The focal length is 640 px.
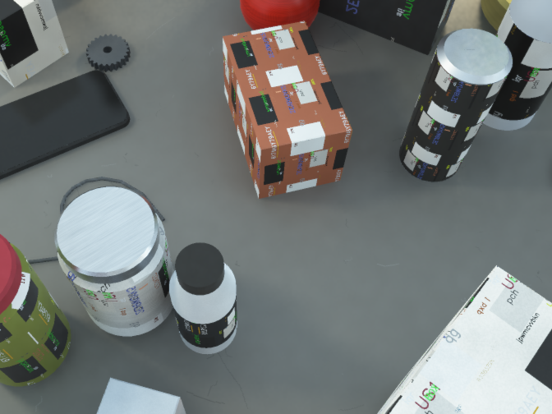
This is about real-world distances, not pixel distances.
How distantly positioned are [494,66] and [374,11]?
0.203 meters

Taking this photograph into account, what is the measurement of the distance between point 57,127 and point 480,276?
38.2 cm

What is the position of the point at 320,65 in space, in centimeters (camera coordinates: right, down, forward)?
(3.6, -11.6, 52.2)

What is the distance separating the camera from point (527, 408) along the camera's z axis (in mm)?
261

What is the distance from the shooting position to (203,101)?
0.592 m

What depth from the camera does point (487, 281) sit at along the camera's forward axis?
28.8cm

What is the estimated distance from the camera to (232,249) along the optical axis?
0.516m

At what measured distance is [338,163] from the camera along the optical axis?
0.528 metres

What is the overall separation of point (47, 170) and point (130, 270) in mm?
206

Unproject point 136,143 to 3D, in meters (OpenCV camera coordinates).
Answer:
(-0.125, -0.057, 0.564)

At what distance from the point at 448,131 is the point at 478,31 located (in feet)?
0.247

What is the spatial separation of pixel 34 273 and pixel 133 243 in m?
0.065

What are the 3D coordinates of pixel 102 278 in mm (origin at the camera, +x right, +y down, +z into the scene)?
(-106, 43, 383)

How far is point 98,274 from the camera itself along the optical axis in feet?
1.251

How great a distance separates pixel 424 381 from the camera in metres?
0.264

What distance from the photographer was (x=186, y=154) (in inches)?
22.07

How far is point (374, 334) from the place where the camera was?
1.593ft
